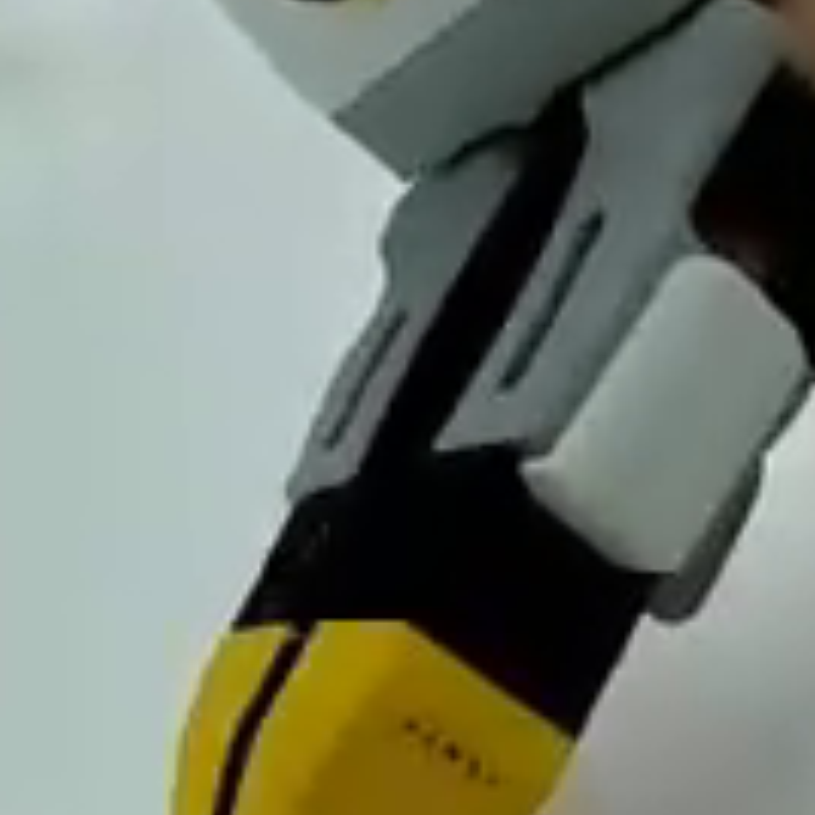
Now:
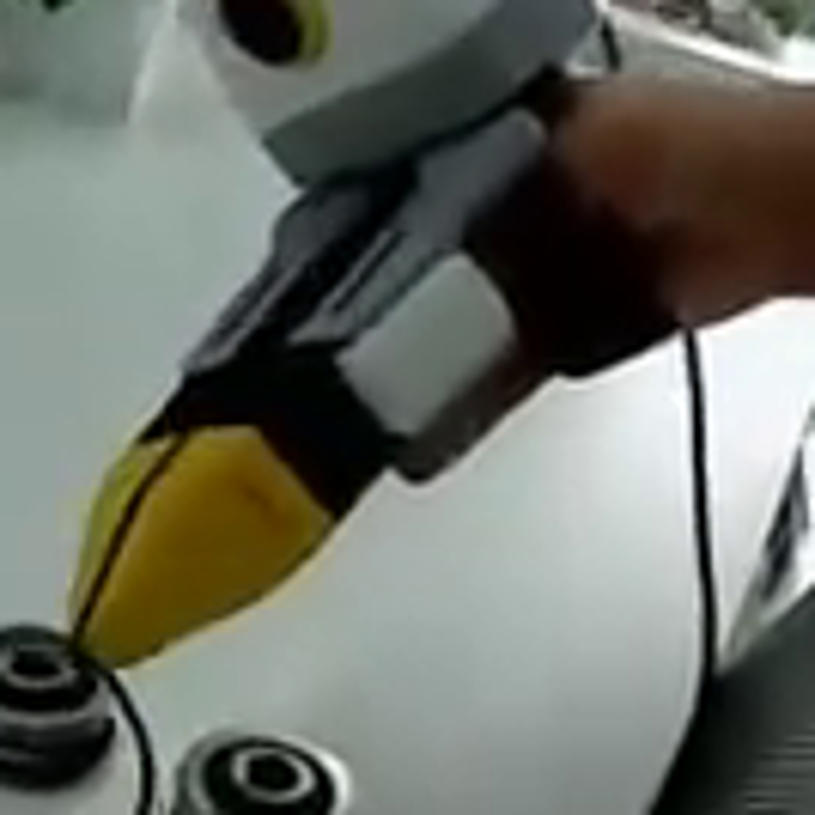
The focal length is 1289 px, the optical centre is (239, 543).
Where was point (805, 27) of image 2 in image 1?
out of view
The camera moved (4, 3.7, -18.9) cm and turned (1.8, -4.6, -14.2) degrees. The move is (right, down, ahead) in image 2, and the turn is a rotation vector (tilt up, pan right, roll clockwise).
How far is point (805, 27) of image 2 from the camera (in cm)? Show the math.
Same point in image 1: out of view, so can't triangulate
Depth ≈ 405.2 cm
